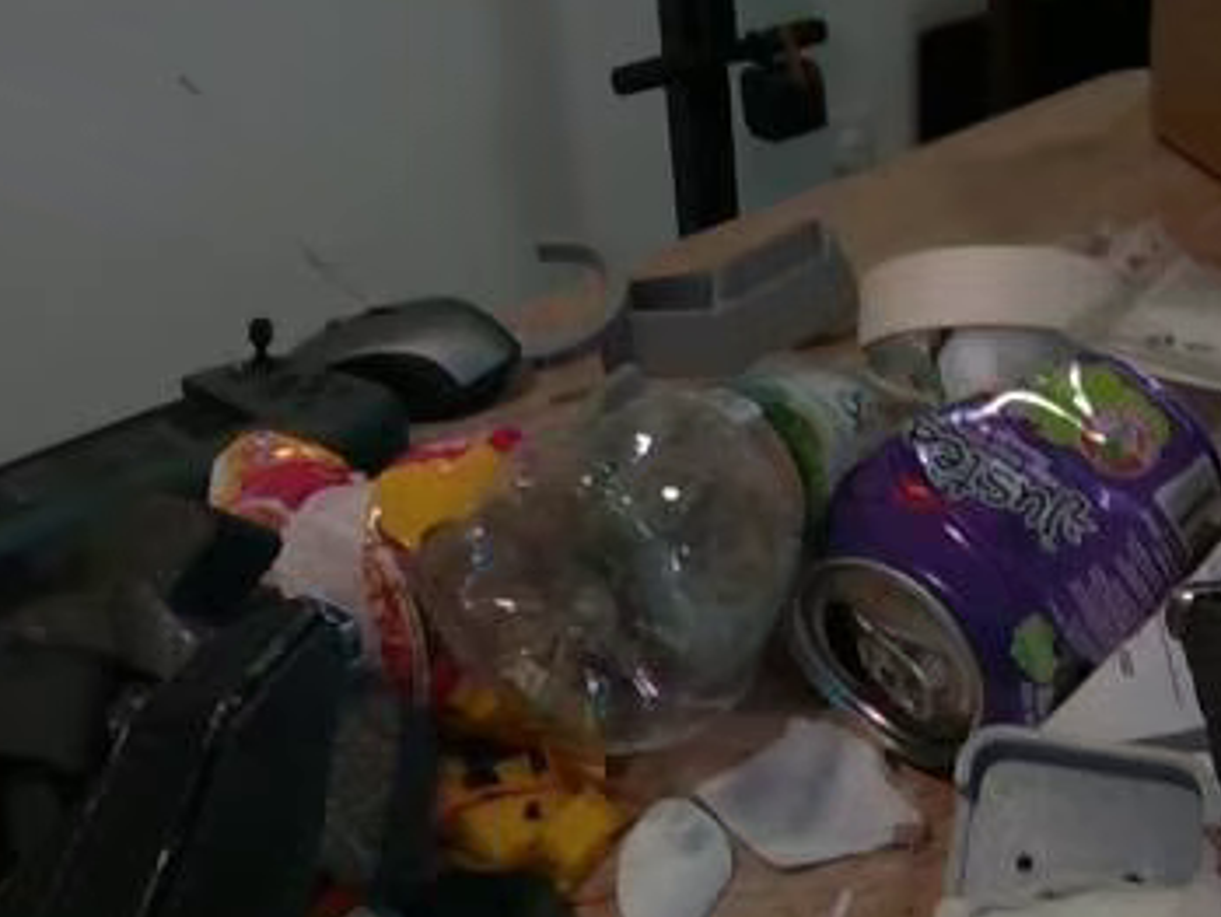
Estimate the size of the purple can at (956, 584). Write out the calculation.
Real size ≈ 10.5 cm
Endpoints: (835, 701), (1160, 389)
Size in the image = √((1160 - 835)² + (701 - 389)²) = 451 px
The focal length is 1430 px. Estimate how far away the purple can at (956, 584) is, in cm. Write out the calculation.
Depth = focal length · real size / size in the image = 1430 · 10.5 / 451 = 33.3 cm
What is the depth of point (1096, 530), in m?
0.305
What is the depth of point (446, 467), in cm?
31.0
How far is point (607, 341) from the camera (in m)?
0.477
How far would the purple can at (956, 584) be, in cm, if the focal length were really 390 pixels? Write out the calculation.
Depth = focal length · real size / size in the image = 390 · 10.5 / 451 = 9.1 cm
